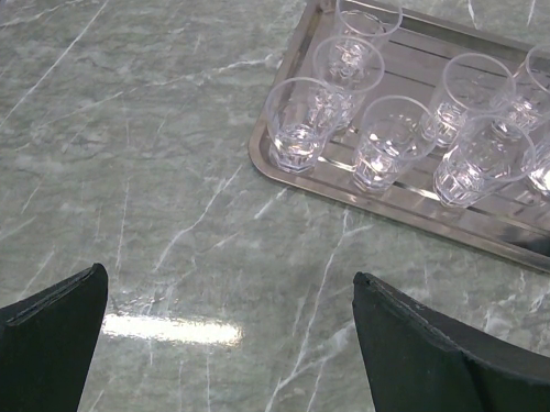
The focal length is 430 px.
the spot at (232, 18) depth value	50 centimeters
the spot at (234, 403) depth value	34 centimeters
the spot at (520, 271) depth value	40 centimeters
the spot at (139, 195) depth value	40 centimeters
the spot at (167, 90) depth value	45 centimeters
the spot at (224, 80) depth value	46 centimeters
